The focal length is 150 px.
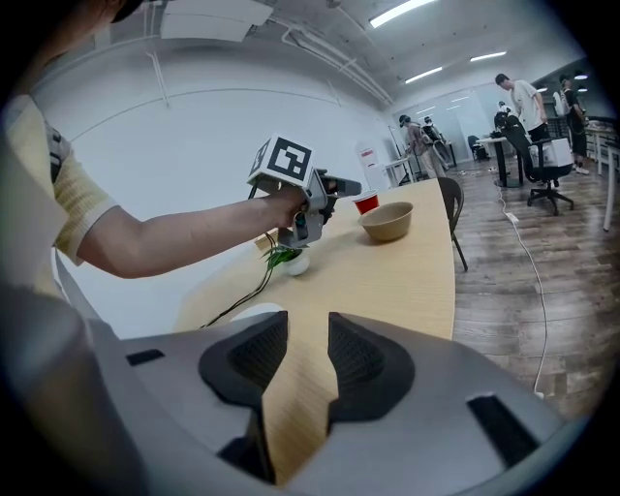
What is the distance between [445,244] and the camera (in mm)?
183

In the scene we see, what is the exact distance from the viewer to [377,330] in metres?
0.072

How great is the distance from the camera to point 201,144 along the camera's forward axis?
78.6 centimetres

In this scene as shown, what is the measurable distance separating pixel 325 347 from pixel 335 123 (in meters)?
2.673

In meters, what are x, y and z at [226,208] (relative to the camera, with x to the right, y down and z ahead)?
(-0.127, -0.052, 0.201)

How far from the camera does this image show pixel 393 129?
11.545ft

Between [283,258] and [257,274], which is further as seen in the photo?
[257,274]

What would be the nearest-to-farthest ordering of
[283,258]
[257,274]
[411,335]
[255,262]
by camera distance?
[411,335] → [283,258] → [257,274] → [255,262]

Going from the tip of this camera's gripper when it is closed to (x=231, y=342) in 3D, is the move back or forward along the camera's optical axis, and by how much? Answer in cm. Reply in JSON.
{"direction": "back", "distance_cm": 4.7}

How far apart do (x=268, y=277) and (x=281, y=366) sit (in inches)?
10.31

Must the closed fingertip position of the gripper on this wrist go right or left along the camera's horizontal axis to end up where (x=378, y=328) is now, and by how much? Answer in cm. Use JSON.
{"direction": "right", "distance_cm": 4.8}

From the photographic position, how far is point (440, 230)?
0.218 m

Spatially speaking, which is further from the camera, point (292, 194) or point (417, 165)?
point (417, 165)

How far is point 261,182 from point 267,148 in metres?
0.061

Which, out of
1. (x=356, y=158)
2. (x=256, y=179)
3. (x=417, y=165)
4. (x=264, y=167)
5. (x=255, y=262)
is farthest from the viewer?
(x=417, y=165)

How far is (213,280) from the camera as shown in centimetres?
63.0

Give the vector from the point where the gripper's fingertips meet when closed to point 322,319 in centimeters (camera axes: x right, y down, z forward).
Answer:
(2.4, 5.1, 7.7)

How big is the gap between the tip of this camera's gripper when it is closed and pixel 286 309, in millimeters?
145

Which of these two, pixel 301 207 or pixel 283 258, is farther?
pixel 283 258

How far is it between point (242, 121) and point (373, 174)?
6.772ft

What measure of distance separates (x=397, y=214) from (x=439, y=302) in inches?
9.01

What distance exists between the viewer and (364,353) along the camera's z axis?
66 mm

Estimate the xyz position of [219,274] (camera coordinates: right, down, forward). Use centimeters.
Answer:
(-47.2, 16.6, 68.1)

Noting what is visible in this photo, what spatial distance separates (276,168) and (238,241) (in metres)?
0.124

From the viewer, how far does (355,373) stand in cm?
7.0

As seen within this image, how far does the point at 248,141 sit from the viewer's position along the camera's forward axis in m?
1.024

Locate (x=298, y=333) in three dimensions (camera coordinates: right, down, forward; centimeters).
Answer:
(-1.5, 12.2, 17.6)
